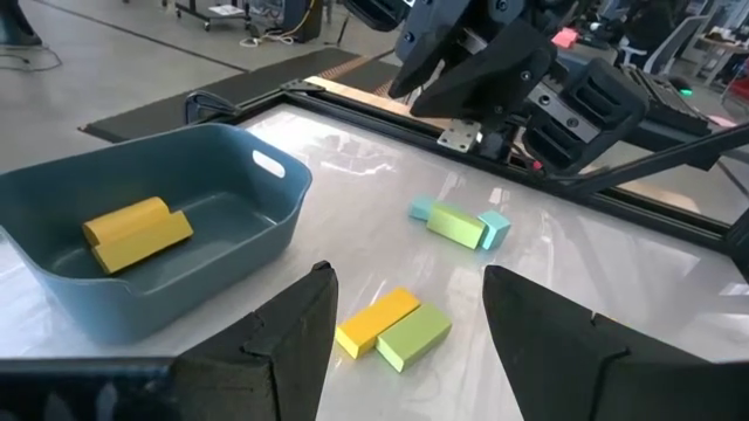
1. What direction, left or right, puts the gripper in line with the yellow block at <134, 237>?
Left.
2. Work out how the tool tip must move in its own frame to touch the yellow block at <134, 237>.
21.6 centimetres left, then 7.1 centimetres down, then 19.3 centimetres forward.
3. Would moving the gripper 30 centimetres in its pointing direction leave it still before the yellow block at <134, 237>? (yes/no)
No.
